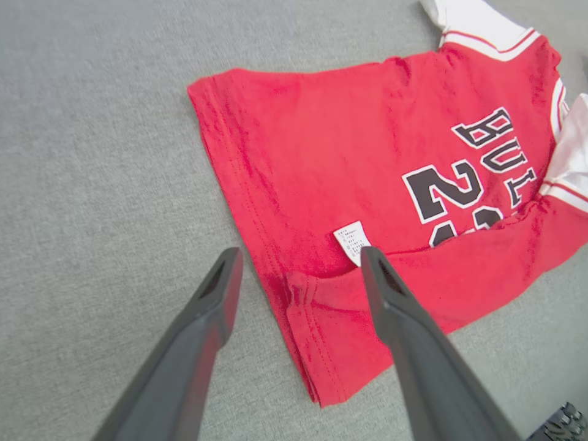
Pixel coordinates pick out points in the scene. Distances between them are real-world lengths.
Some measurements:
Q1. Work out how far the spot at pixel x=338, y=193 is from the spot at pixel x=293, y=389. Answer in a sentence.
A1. Measured in 3D, the distance from the spot at pixel x=338, y=193 to the spot at pixel x=293, y=389 is 5.4 inches.

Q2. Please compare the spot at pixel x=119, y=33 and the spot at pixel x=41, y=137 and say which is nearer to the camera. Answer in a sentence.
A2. Looking at the spot at pixel x=119, y=33 and the spot at pixel x=41, y=137, the camera sits closer to the spot at pixel x=41, y=137.

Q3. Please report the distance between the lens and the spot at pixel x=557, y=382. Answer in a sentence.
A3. The estimated depth of the spot at pixel x=557, y=382 from the camera is 10.7 inches.

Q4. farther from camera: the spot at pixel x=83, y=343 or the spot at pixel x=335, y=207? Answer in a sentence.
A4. Comparing how far the spot at pixel x=83, y=343 and the spot at pixel x=335, y=207 are from the camera, the farther is the spot at pixel x=335, y=207.

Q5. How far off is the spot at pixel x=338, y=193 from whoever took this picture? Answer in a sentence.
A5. From where the picture was taken, the spot at pixel x=338, y=193 is about 8.9 inches away.

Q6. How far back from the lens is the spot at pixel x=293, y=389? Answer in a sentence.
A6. Seen from the camera, the spot at pixel x=293, y=389 lies at a depth of 7.8 inches.

